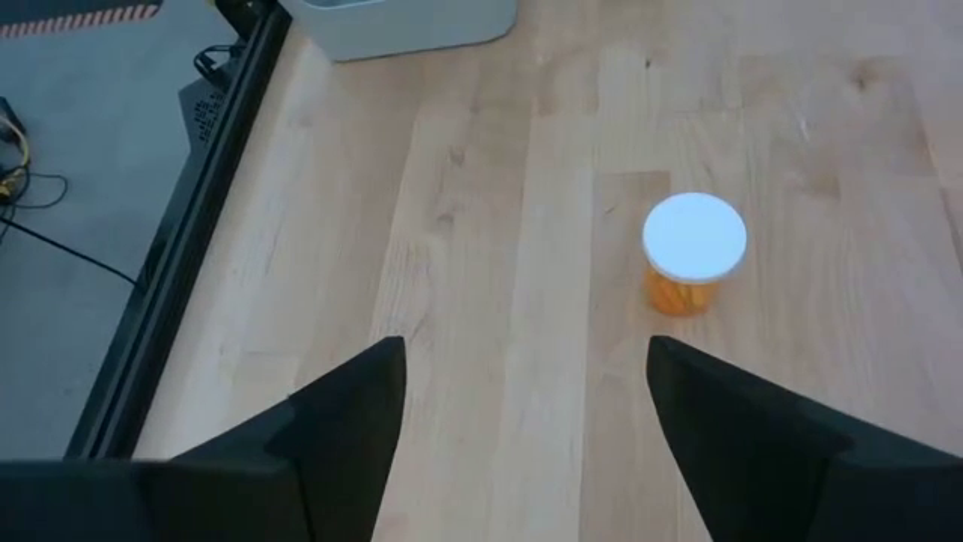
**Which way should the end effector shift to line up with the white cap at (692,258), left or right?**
Right, judging by the image.

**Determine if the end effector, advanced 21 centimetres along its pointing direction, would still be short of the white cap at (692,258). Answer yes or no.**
no

